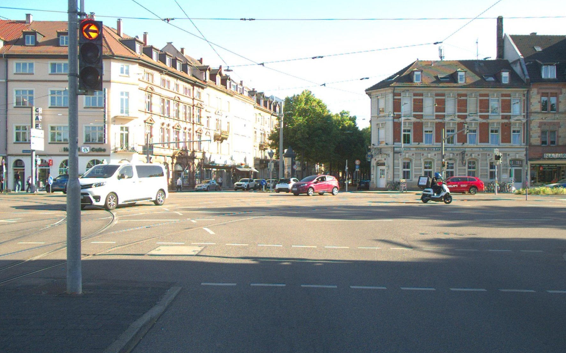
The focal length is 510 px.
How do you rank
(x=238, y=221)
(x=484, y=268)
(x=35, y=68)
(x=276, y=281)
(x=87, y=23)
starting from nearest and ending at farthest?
(x=87, y=23) → (x=276, y=281) → (x=484, y=268) → (x=238, y=221) → (x=35, y=68)

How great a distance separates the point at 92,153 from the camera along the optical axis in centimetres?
5718

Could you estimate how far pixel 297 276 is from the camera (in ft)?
25.0

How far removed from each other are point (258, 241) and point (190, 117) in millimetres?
63573

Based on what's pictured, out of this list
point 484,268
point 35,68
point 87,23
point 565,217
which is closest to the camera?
point 87,23

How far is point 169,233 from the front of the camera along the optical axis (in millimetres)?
12621

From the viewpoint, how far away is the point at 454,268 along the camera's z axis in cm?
855

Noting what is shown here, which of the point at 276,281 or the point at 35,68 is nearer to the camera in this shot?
the point at 276,281

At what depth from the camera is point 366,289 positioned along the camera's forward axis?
22.5ft

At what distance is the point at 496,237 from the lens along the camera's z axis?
12.9 metres

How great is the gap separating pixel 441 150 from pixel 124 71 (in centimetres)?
3680

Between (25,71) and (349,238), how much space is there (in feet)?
183

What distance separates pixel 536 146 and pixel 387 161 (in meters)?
17.0

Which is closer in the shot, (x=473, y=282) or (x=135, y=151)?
(x=473, y=282)

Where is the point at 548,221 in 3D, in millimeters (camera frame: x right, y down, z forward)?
(8736, 1428, 16827)

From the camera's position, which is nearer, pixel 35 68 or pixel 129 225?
pixel 129 225

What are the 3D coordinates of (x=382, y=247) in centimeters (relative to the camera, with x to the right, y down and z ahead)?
(212, 143, 1087)

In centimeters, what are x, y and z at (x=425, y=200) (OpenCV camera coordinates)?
(782, 127, 2815)

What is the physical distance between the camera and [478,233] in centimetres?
1372

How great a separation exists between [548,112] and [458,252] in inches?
2182

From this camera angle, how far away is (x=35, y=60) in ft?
188

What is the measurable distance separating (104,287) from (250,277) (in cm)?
203

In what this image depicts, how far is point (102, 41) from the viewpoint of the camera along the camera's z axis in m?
6.29
